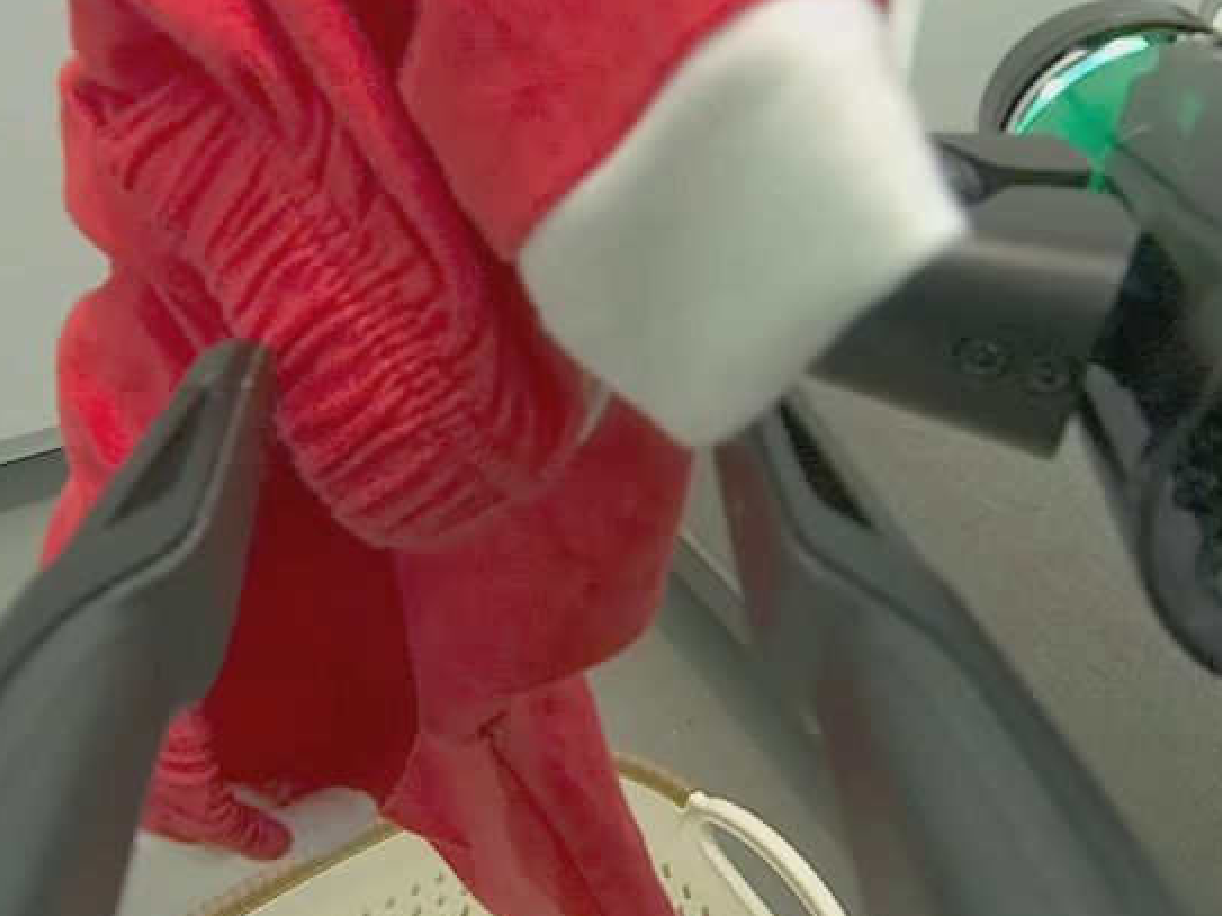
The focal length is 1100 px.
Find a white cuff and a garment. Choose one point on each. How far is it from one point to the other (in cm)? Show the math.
White cuff: pixel (761, 212), depth ≈ 7.5 cm
Garment: pixel (491, 122), depth ≈ 8.4 cm
Gap across the image ≈ 2.0 cm
Depth gap = 8.4 − 7.5 = 0.9 cm
Straight-line distance = √(gap across the image² + depth gap²) = √(2.0² + 0.9²) = 2.2 cm
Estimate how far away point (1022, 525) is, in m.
0.469
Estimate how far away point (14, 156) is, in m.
0.725
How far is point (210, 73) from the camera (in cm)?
10.8
